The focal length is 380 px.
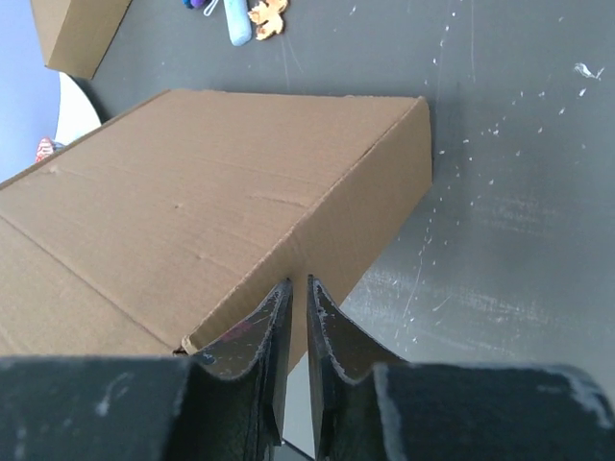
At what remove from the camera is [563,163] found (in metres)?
0.199

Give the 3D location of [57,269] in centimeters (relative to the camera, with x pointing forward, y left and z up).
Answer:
(17.4, 11.7, -1.7)

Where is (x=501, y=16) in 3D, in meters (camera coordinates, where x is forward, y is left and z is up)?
(0.213, -0.111, 0.124)

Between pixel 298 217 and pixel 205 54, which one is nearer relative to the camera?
pixel 298 217

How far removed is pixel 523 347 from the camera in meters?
0.218

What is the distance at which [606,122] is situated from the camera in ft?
0.611

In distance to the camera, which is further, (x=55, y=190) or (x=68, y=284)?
(x=55, y=190)

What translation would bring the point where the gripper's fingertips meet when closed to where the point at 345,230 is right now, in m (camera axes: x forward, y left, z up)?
(0.031, -0.022, 0.022)

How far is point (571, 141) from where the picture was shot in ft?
0.643

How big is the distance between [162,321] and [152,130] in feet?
0.635

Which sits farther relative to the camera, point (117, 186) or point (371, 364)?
point (117, 186)

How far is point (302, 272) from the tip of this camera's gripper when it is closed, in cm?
1.3

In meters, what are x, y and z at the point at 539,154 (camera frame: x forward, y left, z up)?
(0.206, -0.128, 0.044)

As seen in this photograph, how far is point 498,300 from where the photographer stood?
0.226 m

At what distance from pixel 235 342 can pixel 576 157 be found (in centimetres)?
20.3

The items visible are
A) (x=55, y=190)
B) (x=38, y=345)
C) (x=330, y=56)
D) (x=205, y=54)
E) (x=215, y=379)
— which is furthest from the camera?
(x=205, y=54)

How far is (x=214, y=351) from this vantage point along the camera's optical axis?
0.079m

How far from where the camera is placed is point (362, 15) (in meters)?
0.271

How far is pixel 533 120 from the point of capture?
20.6 cm

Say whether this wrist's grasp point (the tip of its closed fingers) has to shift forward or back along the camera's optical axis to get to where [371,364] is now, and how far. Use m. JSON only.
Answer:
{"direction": "back", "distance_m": 0.079}

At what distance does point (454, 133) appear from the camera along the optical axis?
23.5 centimetres

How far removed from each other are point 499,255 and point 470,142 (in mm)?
71

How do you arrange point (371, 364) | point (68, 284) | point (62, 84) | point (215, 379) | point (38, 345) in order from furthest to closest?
point (62, 84) > point (68, 284) > point (38, 345) > point (371, 364) > point (215, 379)

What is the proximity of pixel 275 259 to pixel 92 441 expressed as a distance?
0.118 metres

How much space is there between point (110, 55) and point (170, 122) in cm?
36.6

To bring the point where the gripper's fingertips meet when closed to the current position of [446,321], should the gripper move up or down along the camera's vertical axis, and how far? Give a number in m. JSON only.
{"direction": "down", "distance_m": 0.038}

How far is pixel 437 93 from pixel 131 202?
196 millimetres
